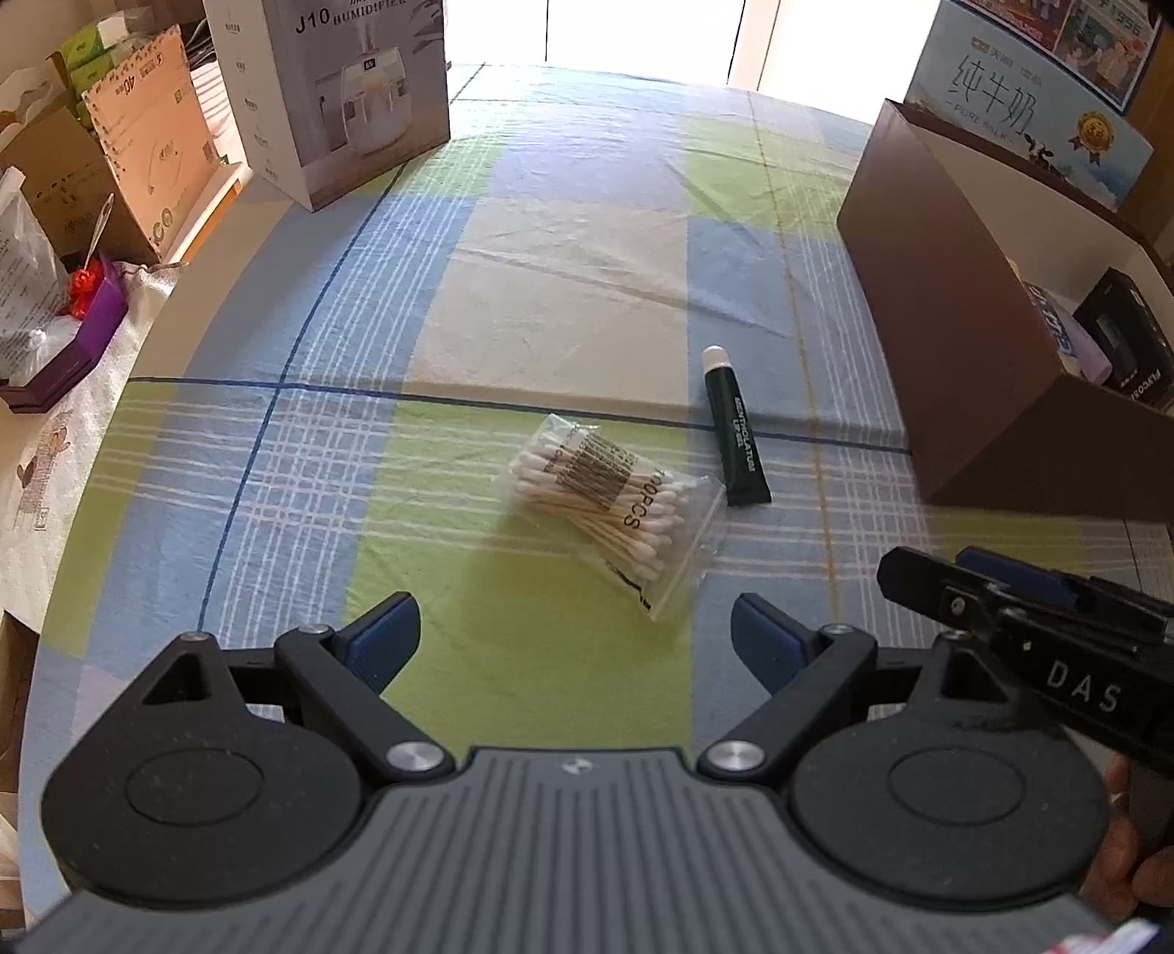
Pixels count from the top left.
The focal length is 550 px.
Operator: How much is the width of the cotton swab packet?
Robot: about 5.1 cm
Operator: What distance is there between the brown box seen at (x=1004, y=432) and the cotton swab packet seen at (x=637, y=518)?
Robot: about 17.2 cm
Operator: longest dimension the cotton swab packet
Robot: about 9.3 cm
Operator: How far does the brown box seen at (x=1004, y=432) lie from the point of view of this shot?
Robot: about 18.8 cm
